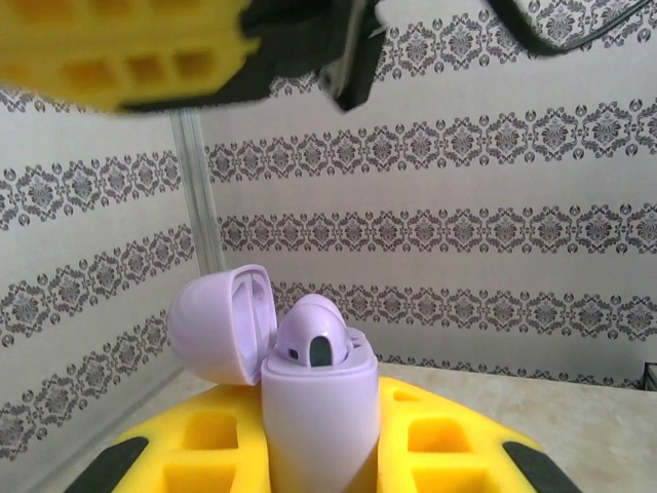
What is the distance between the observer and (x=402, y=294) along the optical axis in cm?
68.9

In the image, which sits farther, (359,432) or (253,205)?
(253,205)

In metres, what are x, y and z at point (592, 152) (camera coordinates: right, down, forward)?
(0.359, -0.129, 0.528)

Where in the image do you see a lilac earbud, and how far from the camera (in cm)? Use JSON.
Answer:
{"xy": [313, 334], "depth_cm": 6.6}

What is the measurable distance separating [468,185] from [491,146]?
6.2cm

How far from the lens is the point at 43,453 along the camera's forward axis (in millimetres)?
511

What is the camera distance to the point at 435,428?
0.228 ft

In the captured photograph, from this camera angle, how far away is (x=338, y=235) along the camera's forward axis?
70.2 centimetres

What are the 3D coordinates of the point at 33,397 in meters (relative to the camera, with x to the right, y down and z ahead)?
(-0.362, 0.186, 0.501)

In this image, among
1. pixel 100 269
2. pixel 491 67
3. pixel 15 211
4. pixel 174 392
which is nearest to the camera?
pixel 15 211

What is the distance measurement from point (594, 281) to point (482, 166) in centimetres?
23.0

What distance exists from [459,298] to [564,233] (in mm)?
180

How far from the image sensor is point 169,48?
8.6cm

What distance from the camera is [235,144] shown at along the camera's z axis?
72.1 cm

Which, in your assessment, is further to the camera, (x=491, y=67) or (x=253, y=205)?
(x=253, y=205)

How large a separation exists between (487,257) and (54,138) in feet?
2.08

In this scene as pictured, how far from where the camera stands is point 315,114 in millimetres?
652

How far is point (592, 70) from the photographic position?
503 millimetres
